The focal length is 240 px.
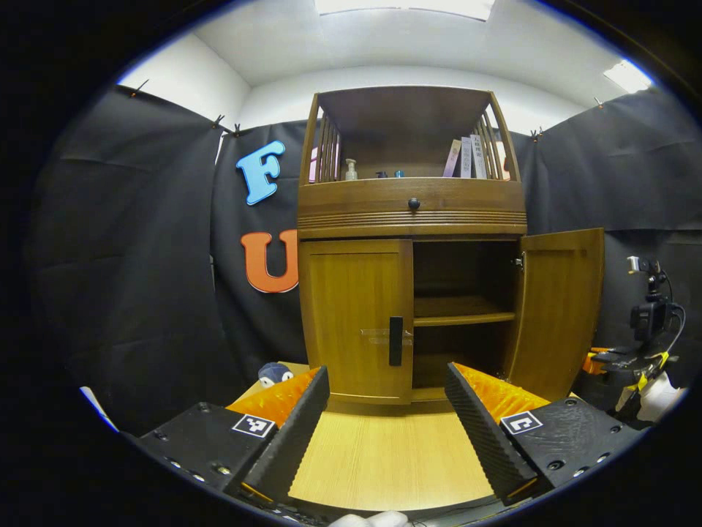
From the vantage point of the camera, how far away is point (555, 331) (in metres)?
0.298

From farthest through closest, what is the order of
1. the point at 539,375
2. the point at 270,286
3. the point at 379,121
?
the point at 270,286 → the point at 379,121 → the point at 539,375

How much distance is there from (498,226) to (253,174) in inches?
40.84

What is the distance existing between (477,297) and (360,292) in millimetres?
417

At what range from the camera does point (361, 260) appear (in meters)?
0.509

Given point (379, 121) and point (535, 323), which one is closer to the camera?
point (535, 323)

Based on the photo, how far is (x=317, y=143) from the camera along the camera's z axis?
2.136 feet

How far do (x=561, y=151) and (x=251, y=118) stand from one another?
1.698m

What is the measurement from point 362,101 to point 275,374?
3.036 ft

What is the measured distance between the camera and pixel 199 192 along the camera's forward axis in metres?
0.859

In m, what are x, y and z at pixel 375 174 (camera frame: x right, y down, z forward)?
(0.081, -0.380, 0.821)

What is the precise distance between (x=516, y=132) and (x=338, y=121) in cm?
97.7

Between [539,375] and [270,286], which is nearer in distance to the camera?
[539,375]

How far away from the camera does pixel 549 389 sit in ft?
0.873

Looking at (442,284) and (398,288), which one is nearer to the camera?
(398,288)

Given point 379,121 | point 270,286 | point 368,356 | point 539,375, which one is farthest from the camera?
point 270,286

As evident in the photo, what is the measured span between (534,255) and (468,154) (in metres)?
0.440

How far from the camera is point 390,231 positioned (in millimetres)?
486

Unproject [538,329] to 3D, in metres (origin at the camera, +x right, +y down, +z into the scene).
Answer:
(0.381, 0.158, 0.351)

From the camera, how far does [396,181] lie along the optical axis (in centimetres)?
48.2

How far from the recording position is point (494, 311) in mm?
502

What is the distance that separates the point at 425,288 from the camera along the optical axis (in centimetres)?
78.3

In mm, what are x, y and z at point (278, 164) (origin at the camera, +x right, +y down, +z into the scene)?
(-355, -515, 965)
